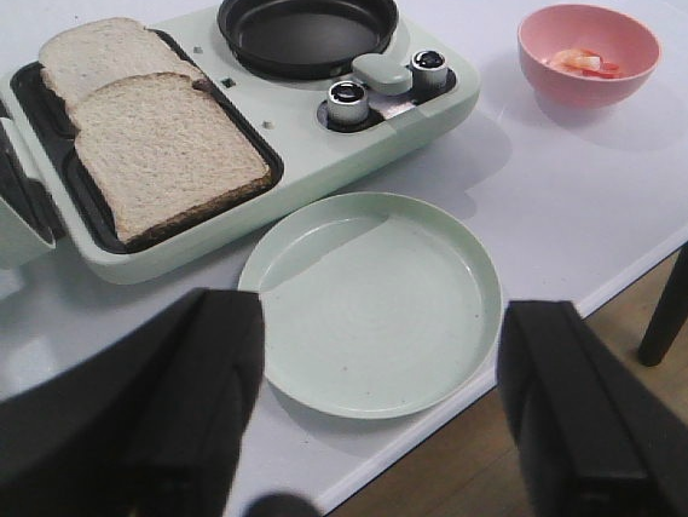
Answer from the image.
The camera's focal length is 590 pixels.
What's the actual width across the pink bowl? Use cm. 12.9
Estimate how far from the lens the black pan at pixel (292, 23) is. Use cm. 58.4
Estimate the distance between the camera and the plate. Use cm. 43.7
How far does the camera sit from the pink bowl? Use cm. 61.7
